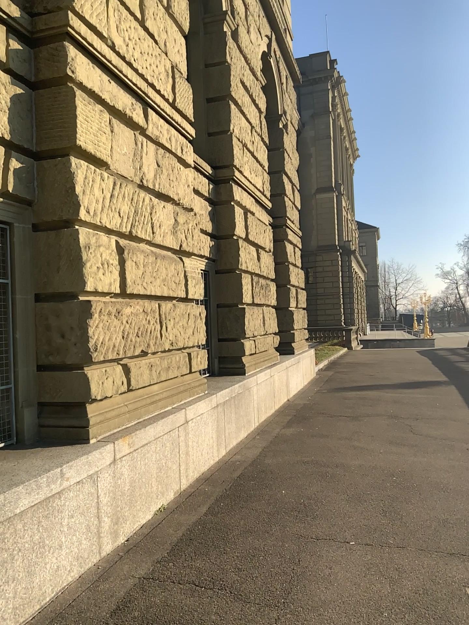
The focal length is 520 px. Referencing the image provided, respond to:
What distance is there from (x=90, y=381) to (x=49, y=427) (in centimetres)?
44

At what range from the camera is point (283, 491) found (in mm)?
4535

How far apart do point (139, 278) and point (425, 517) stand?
2.92 meters

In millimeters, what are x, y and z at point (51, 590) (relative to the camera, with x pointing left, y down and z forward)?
(1007, 1577, 2873)

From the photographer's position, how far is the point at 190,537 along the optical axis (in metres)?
3.65

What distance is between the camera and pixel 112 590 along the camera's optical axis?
294 centimetres

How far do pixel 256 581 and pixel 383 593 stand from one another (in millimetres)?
721

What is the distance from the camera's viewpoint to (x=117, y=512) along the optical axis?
141 inches

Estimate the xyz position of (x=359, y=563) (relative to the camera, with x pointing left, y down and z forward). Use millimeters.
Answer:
(-784, 1614, 3246)

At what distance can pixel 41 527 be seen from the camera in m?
2.81

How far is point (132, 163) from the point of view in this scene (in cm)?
451

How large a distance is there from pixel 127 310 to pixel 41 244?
0.83 m

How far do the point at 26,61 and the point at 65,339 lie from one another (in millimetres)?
1979

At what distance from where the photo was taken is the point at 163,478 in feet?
13.8

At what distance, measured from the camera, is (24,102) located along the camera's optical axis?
143 inches

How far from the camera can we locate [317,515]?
13.1 feet

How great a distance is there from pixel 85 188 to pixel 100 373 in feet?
4.45

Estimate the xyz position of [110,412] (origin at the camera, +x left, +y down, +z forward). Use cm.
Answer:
(92, 80, 388)
